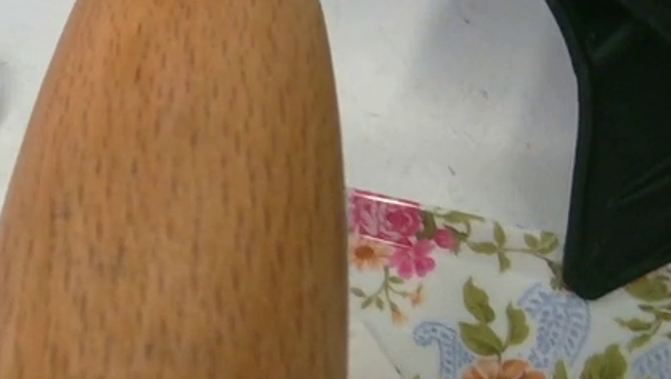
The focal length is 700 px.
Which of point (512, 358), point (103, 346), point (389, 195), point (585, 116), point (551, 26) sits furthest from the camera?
point (551, 26)

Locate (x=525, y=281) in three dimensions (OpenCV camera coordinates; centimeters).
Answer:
(6.3, 3.2, 24.6)

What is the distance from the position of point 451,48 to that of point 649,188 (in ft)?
0.38

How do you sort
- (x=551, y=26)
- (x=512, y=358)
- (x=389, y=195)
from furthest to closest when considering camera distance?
(x=551, y=26) → (x=389, y=195) → (x=512, y=358)

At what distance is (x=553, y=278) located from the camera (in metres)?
0.25

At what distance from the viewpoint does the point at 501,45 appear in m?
0.30

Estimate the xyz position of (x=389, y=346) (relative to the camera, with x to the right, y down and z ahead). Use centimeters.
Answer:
(1.7, 5.3, 23.7)

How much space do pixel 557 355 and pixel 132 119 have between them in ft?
0.66

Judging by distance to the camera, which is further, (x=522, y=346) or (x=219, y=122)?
(x=522, y=346)

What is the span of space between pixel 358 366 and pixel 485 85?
12.4cm

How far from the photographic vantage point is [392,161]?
0.907ft

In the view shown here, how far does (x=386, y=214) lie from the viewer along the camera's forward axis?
0.26 meters

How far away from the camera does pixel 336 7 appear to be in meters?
0.32

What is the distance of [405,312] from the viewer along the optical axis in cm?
24.3

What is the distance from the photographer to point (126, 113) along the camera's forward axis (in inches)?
2.49

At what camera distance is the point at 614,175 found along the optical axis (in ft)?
0.68

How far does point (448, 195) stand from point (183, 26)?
205 mm

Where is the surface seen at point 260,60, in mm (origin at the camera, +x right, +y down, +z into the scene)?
(-8, -13, 72)

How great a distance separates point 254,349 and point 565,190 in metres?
0.23

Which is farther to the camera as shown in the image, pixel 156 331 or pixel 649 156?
pixel 649 156

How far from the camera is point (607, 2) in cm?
18.1

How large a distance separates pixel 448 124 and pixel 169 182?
232mm

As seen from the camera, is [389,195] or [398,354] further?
[389,195]
